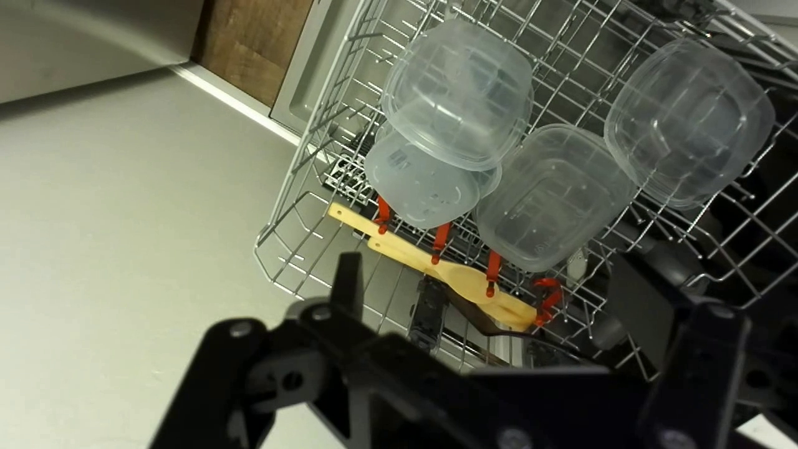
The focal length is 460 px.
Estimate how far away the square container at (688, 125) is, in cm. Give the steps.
Actual span ~ 15.8 cm
Edges: (633, 74), (741, 172)
Span in pixels = sqrt((741 - 633)**2 + (172 - 74)**2) = 146 px
Distance from the camera = focal length * actual span / span in pixels = 460 * 15.8 / 146 = 49.8 cm
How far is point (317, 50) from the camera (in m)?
1.053
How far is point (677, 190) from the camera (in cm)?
52.1
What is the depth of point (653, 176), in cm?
52.7
